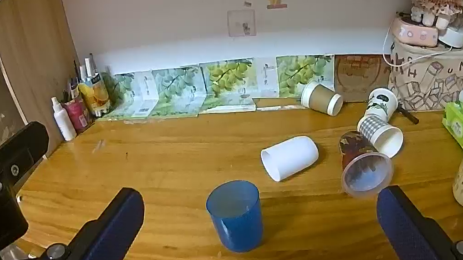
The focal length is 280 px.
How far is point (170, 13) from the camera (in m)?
0.698
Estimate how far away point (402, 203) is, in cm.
9.5
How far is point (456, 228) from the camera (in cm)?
34.6
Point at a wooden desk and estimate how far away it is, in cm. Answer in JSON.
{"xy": [165, 164], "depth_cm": 57.2}
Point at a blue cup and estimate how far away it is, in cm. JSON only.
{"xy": [235, 215], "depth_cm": 32.6}
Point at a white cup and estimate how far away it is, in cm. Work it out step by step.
Pixel: (289, 157)
Endpoints: (264, 168), (318, 146)
Apparent size = sqrt((318 - 264)**2 + (168 - 146)**2) = 58 px
Physical size ~ 10.7 cm
Distance = focal length * physical size / apparent size = 280 * 10.7 / 58 = 51.7 cm
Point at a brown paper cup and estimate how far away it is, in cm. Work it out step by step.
Pixel: (321, 97)
Endpoints: (302, 90), (341, 107)
Apparent size = sqrt((341 - 302)**2 + (107 - 90)**2) = 43 px
Physical size ~ 10.3 cm
Distance = focal length * physical size / apparent size = 280 * 10.3 / 43 = 67.1 cm
